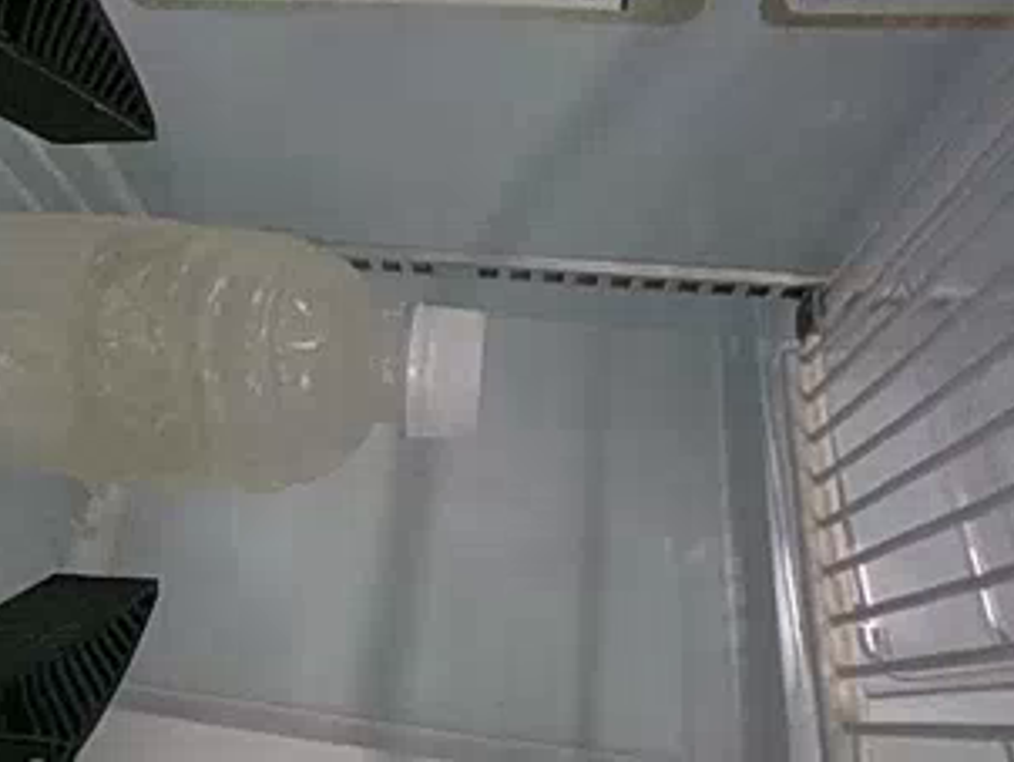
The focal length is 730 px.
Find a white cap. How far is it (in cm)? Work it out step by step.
Position in the image: (451, 330)
Edge pixels: (446, 310), (446, 434)
Span in the image = 434 - 310 = 124 px
Actual span ≈ 2.8 cm
Depth = focal length * actual span / span in the image = 730 * 2.8 / 124 = 16.5 cm
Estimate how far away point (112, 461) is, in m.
0.15
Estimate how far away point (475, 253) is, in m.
0.31
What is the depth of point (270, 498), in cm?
31.0
